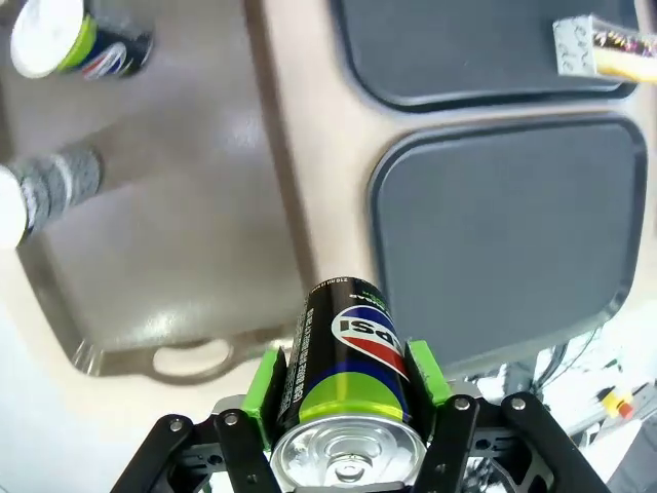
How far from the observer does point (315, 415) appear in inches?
3.85

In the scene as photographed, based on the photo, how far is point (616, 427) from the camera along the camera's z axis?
0.78 meters

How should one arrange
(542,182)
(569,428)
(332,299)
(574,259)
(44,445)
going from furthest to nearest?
(569,428) → (44,445) → (574,259) → (542,182) → (332,299)

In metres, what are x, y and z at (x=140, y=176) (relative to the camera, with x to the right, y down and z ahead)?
(-0.165, -0.075, 0.276)

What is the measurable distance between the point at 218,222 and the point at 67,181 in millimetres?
131

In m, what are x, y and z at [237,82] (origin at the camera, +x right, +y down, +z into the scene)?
(-0.076, -0.141, 0.256)

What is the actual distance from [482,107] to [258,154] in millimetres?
195

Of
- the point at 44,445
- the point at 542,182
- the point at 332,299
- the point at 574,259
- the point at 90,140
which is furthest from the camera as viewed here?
the point at 44,445

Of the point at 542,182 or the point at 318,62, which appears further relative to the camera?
the point at 542,182

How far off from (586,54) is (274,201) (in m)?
0.30

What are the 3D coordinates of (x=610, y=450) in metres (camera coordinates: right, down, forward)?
(0.862, 0.580, 0.832)

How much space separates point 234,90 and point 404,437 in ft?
0.86

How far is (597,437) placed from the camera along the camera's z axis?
78.9 centimetres

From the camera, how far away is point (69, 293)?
0.31 metres

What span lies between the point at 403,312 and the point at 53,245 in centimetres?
35.8

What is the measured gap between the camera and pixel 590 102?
28.6 centimetres

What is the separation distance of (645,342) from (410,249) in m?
0.71

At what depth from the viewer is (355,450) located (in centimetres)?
9.9

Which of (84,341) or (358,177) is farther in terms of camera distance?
(84,341)

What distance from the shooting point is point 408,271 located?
34.3 cm

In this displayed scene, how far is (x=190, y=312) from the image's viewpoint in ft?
1.10

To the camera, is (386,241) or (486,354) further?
(486,354)

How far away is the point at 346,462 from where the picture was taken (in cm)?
9.8
